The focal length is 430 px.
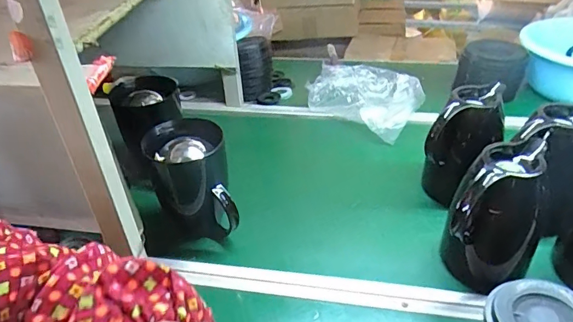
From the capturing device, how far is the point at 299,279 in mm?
673

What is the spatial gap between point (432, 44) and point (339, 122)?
1028mm

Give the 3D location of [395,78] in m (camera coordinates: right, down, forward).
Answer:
(0.279, -0.211, 1.103)

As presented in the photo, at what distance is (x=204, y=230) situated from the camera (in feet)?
2.563

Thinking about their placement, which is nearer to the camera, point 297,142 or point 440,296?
point 440,296

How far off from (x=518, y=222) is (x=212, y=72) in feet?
2.605

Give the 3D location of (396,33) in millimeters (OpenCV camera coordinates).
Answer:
(476, -552, 1866)

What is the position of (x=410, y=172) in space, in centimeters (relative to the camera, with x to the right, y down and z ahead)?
(24.6, 2.2, 85.7)

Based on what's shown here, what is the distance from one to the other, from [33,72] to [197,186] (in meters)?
0.291

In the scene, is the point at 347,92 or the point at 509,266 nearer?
the point at 509,266

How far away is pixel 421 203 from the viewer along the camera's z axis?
798 mm

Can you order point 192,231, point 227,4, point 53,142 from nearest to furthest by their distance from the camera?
point 53,142 < point 192,231 < point 227,4

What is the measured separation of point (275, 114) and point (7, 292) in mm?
894

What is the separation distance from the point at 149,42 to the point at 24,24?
0.573 metres

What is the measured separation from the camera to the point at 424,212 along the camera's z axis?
2.577ft

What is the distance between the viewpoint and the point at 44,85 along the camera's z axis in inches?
20.25

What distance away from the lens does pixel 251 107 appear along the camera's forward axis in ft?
3.711

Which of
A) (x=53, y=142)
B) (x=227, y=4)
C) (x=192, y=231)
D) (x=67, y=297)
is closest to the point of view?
(x=67, y=297)

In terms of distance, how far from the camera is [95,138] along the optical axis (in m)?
0.571

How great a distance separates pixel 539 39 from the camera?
1.216 m

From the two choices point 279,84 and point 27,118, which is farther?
point 279,84

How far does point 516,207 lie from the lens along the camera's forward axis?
0.613 meters

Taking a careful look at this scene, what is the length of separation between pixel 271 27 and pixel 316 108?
0.817 meters
